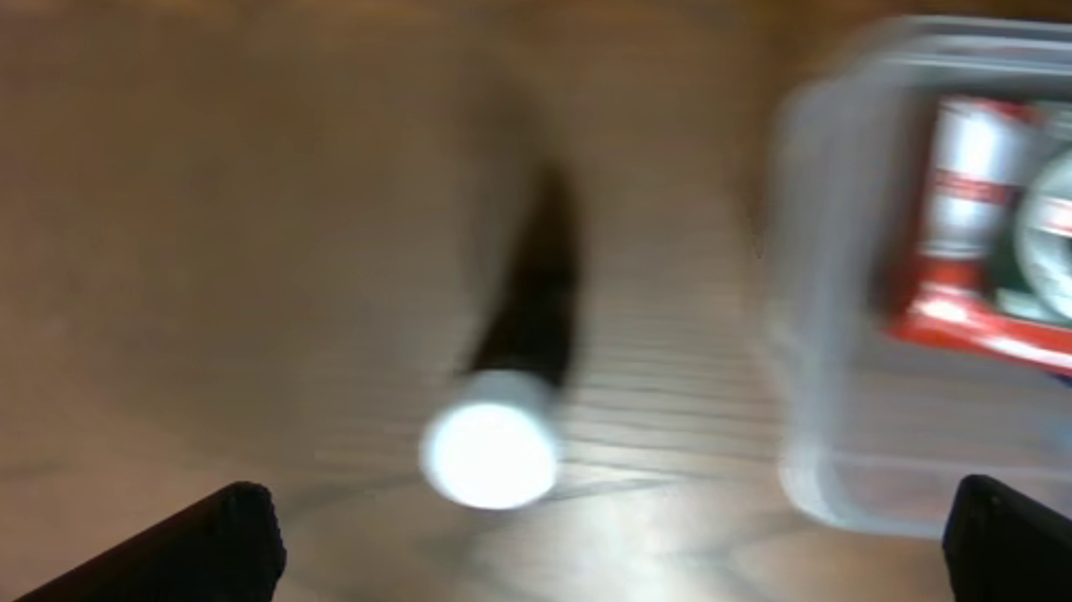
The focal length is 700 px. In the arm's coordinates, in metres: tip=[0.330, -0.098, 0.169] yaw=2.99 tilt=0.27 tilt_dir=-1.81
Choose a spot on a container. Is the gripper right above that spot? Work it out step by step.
Container: at (915, 417)
Where the gripper would land: (580, 269)
Error right in the picture ≈ 0.137 m
Error up in the picture ≈ -0.060 m
Picture right, in the arm's axes = (cos(yaw), sin(yaw)) = (cos(2.99), sin(2.99)) = (-0.989, 0.151)
Picture up, in the arm's axes = (-sin(yaw), cos(yaw)) = (-0.151, -0.989)
Move = error right × picture right + error up × picture up = 0.137 × (-0.989, 0.151) + (-0.060) × (-0.151, -0.989) = (-0.126, 0.080) m
Goal = tip + move = (0.330, -0.098) + (-0.126, 0.080) = (0.204, -0.018) m
Distance to move = √((-0.126)² + 0.080²) = 0.149 m
Lined up (within 0.02 m)? 0.149 ≥ 0.02, so no
